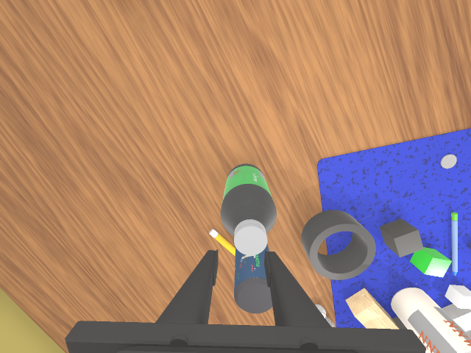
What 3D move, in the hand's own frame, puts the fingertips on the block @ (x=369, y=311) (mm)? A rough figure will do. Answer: right by 228, then down by 271, then forward by 207
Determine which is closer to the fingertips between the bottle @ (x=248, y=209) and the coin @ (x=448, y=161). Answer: bottle
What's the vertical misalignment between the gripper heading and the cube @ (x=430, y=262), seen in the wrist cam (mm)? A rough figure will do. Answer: down by 171
